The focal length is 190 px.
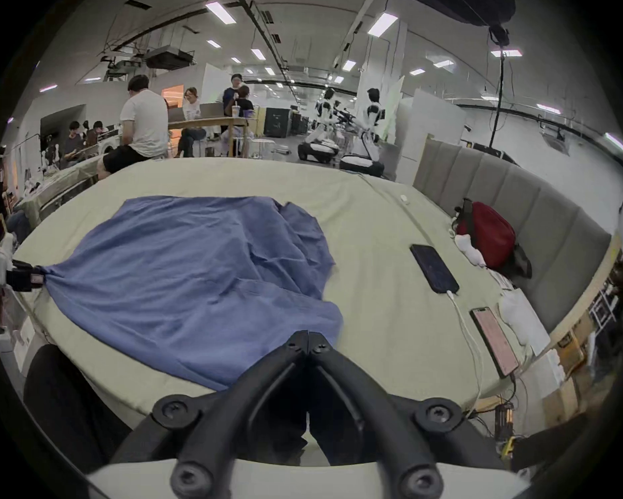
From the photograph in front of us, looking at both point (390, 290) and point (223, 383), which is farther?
point (390, 290)

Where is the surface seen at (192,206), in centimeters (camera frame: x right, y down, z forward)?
(-31.8, -11.5, 43.6)

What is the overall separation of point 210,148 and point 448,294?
3386mm

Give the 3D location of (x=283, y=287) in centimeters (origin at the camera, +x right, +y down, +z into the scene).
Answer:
(-4.1, 5.5, 27.5)

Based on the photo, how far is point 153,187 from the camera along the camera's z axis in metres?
0.54

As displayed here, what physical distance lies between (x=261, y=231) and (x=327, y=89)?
3.90 metres

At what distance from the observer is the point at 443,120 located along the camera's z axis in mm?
2075

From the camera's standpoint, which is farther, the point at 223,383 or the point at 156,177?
the point at 156,177

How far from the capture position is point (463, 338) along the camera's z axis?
0.24 metres

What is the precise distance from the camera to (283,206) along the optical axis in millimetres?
436

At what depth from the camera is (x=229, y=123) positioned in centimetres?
149.8

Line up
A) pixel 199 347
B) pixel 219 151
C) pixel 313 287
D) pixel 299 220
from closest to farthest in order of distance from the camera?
1. pixel 199 347
2. pixel 313 287
3. pixel 299 220
4. pixel 219 151

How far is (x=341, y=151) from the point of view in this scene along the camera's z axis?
11.937 ft

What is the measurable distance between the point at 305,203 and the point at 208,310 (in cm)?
41.3

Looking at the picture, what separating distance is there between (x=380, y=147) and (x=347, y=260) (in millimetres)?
3589

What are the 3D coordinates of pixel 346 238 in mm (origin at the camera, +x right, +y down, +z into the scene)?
(80, -26, 431)

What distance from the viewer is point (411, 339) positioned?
23.7 cm

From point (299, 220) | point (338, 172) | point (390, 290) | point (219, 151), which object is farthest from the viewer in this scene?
point (219, 151)

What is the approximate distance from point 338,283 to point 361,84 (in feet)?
20.74

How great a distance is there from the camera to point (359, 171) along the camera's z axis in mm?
2698

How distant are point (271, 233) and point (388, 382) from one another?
0.30 metres

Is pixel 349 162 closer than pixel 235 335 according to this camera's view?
No

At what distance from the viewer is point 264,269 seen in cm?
28.9
